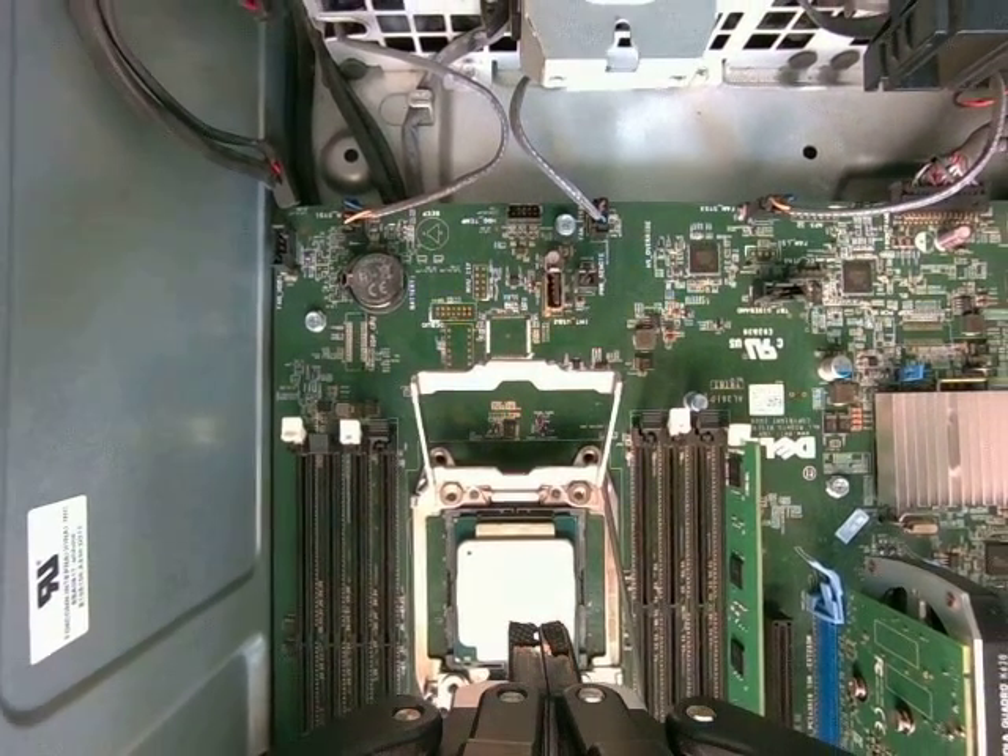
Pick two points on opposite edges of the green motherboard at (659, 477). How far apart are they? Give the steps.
Real size ≈ 26.4 cm
Opposite edges: (273, 474), (997, 480)
Size in the image = √((997 − 273)² + (480 − 474)²) = 724 px
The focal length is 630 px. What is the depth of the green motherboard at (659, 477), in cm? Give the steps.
Distance = focal length × real size / size in the image = 630 × 26.4 / 724 = 23.0 cm
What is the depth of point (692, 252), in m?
0.23
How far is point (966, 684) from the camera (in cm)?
15.9
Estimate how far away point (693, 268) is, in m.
0.23
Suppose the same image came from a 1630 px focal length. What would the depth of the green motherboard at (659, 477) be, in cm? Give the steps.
Distance = focal length × real size / size in the image = 1630 × 26.4 / 724 = 59.4 cm
